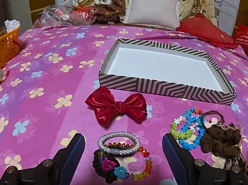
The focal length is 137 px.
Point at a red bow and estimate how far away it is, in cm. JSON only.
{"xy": [116, 106], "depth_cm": 23.1}
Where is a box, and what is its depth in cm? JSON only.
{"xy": [166, 84], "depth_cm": 25.8}
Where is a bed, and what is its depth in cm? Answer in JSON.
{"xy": [39, 106], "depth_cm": 24.8}
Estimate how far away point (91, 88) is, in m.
0.293
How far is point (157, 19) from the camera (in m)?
0.804
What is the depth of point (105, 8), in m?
0.806
